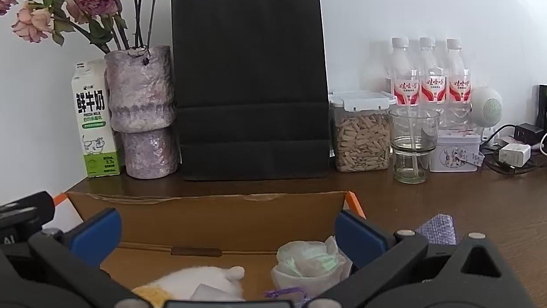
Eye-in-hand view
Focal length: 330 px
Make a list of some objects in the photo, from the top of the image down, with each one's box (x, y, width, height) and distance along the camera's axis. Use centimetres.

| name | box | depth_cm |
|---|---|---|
| dried pink rose | [11, 5, 42, 38] | 45.0 |
| clear water bottle | [419, 37, 28, 83] | 52.5 |
| clear water bottle | [445, 38, 26, 90] | 52.3 |
| clear water bottle | [388, 38, 32, 68] | 53.1 |
| stone flower vase | [105, 46, 73, 133] | 55.1 |
| green white milk carton | [72, 59, 50, 118] | 62.6 |
| clear plastic food container | [330, 91, 66, 81] | 50.7 |
| clear drinking glass | [389, 105, 52, 79] | 48.1 |
| cardboard box | [68, 192, 277, 108] | 35.6 |
| white plastic bag | [272, 236, 80, 62] | 22.3 |

